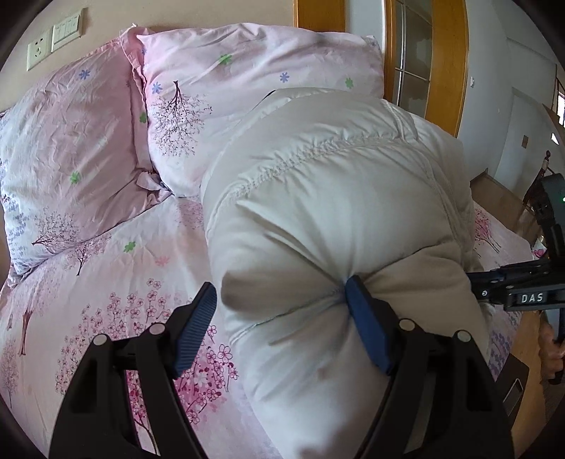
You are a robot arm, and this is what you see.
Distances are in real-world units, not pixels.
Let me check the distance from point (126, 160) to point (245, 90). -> Somewhere around 25.2 cm.
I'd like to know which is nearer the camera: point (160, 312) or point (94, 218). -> That would be point (160, 312).
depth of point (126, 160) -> Roughly 31.4 cm.
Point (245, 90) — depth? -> That's 30.5 cm.
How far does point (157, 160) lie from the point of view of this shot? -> It's about 33.7 cm away.
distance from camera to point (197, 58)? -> Around 25.1 cm.
